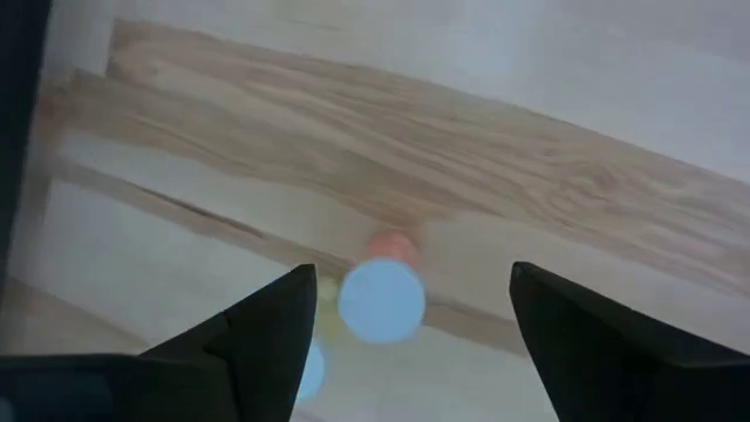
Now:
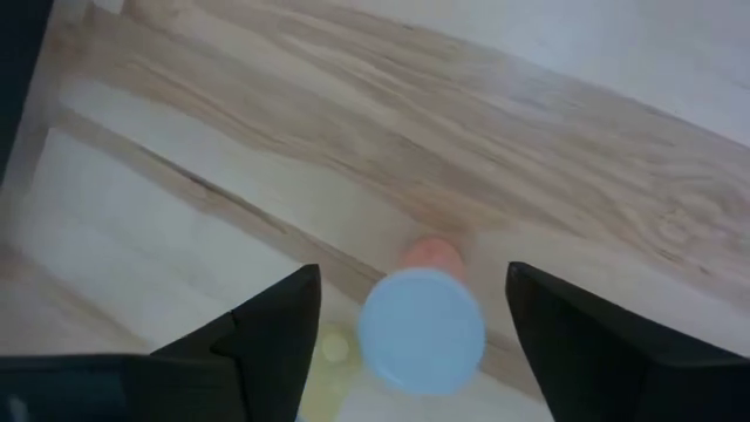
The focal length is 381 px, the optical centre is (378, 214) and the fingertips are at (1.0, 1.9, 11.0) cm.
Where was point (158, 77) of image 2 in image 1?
[146, 126]
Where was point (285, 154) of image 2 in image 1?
[262, 178]
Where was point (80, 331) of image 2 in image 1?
[89, 342]
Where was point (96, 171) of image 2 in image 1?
[99, 210]
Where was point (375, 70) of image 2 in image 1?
[329, 105]
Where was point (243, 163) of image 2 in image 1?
[228, 189]
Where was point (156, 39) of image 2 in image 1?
[140, 94]
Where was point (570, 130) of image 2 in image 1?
[485, 137]
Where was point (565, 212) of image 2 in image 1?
[488, 199]
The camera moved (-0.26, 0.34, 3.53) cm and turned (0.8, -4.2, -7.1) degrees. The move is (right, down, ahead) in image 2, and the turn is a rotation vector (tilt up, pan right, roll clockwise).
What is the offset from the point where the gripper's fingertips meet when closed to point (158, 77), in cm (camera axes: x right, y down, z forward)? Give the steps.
In image 1: (146, 126)
Lens distortion: small
Corrected for the turn = (146, 126) rotated by (-0.8, 4.2, 7.1) degrees = (195, 110)
Disparity in x = 195 - 158 = 37 px
Pixels from centre = 195 - 378 = -183 px
Depth = (focal length × move right - pixels from centre × move ahead) / disparity = (381 × (-0.26) - (-183) × 3.53) / 37 = (-99.06 - (-645.99)) / 37 = 546.93 / 37 = 14.8 cm
Right of the camera = (x - centre x) × depth / focal length = (158 - 378) × 14.8 / 381 = -8.5 cm
Down from the camera = (y - centre y) × depth / focal length = (77 - 214) × 14.8 / 381 = -5.3 cm
From the fingertips = (right, down, depth) - fingertips = (-8.5, -5.3, 14.8) - (1.0, 1.9, 11.0) = (-9.5, -7.2, 3.8) cm
Between the fingers? no
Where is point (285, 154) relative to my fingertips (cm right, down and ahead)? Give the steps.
In image 1: (262, 178)
Lens distortion: small
Corrected for the turn = (262, 178) rotated by (-0.8, 4.2, 7.1) degrees = (297, 172)
Disparity in y = 172 - 154 = 18 px
Pixels from centre = 172 - 214 = -42 px
Depth = (focal length × move down - pixels from centre × move ahead) / disparity = (381 × 0.34 - (-42) × 3.53) / 18 = (129.54 - (-148.26)) / 18 = 277.8 / 18 = 15.4 cm
Right of the camera = (x - centre x) × depth / focal length = (285 - 378) × 15.4 / 381 = -3.8 cm
Down from the camera = (y - centre y) × depth / focal length = (154 - 214) × 15.4 / 381 = -2.4 cm
From the fingertips = (right, down, depth) - fingertips = (-3.8, -2.4, 15.4) - (1.0, 1.9, 11.0) = (-4.8, -4.3, 4.4) cm
Between the fingers? no
